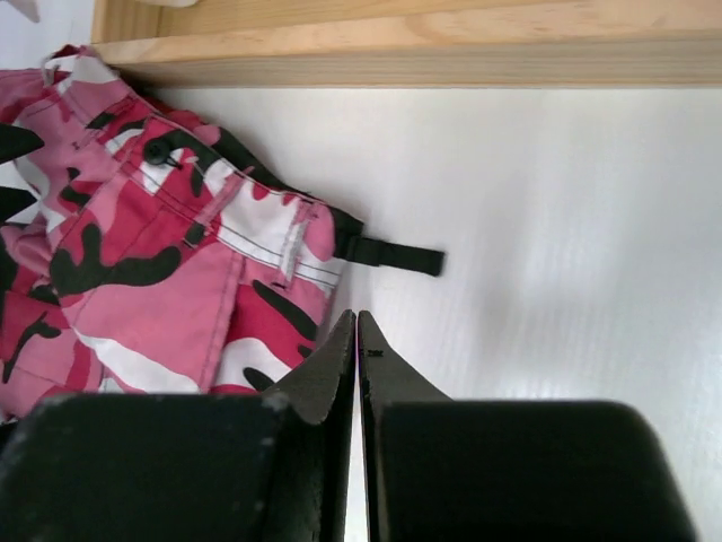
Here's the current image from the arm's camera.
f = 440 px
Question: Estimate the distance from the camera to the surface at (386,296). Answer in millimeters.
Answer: It's 274 millimetres away.

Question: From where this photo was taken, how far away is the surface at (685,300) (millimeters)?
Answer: Close to 200 millimetres.

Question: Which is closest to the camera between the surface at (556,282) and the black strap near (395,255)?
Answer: That's the surface at (556,282).

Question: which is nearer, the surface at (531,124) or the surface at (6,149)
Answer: The surface at (531,124) is closer.

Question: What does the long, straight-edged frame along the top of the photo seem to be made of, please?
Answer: Light-coloured wood

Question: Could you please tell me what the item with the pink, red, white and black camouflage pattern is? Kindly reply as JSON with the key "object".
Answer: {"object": "a piece of clothing, apparently trousers or shorts"}

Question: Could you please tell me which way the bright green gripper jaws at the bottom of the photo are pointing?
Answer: The gripper jaws at the bottom are black rather than bright green, and they point up the photo.

